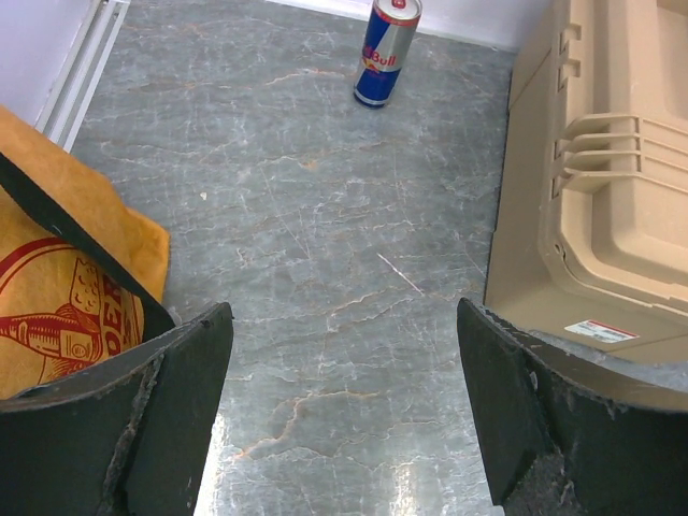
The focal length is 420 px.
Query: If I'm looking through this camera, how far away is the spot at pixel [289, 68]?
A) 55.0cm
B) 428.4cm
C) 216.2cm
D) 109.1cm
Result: A) 55.0cm
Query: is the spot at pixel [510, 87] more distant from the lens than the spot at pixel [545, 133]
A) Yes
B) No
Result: A) Yes
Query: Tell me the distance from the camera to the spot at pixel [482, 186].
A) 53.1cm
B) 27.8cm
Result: A) 53.1cm
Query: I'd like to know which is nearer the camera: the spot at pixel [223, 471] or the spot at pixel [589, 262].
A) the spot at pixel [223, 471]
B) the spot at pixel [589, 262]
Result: B) the spot at pixel [589, 262]
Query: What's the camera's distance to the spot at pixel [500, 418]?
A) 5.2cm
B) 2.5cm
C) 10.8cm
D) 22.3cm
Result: C) 10.8cm
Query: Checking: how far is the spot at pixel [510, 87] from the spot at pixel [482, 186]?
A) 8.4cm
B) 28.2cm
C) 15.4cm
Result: C) 15.4cm
